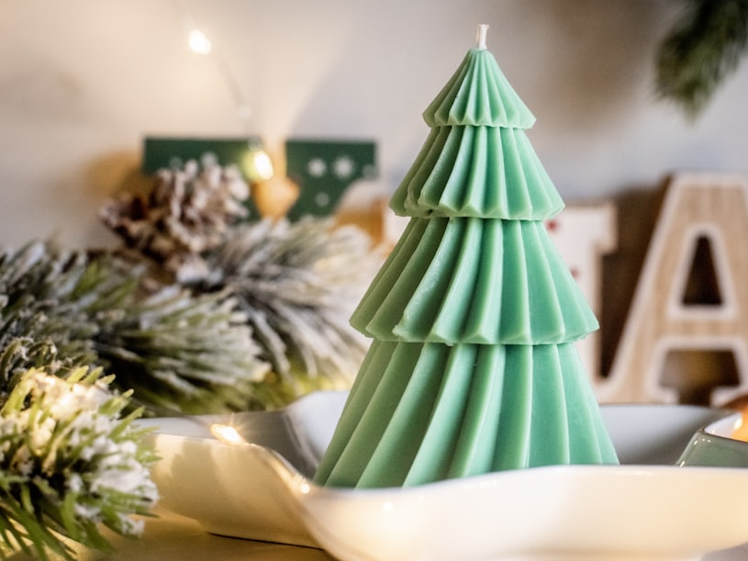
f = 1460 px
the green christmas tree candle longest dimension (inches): 5
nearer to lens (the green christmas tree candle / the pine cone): green christmas tree candle
